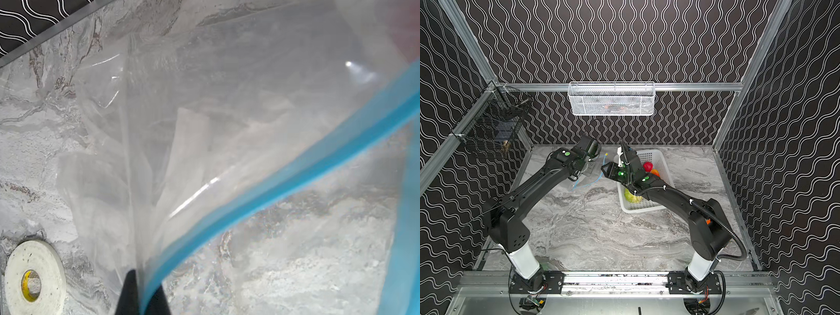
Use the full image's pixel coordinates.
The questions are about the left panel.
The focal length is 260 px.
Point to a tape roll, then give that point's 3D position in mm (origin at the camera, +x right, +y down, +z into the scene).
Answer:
(34, 286), at (-266, 186, 350)

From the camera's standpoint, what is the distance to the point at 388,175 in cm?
28.7

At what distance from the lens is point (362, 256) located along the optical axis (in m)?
0.286

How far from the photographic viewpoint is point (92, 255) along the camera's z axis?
0.338m

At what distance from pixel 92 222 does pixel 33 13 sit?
1.158 ft

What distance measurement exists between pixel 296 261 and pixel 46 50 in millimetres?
461

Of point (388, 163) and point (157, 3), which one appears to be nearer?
point (388, 163)

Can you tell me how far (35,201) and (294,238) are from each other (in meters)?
0.367

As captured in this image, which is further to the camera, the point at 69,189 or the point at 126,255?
the point at 69,189

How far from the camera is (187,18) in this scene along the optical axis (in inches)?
13.28

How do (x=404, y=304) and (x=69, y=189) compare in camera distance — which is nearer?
(x=404, y=304)

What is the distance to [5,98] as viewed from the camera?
0.396 m

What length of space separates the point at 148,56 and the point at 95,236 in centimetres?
24.6

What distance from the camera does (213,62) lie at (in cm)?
32.4

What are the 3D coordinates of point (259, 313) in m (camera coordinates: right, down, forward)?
(0.045, 0.150, 0.298)

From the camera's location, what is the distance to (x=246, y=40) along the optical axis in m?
0.318

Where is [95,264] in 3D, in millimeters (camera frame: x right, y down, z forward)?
(-160, 138, 336)

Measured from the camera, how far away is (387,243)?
28.4 centimetres
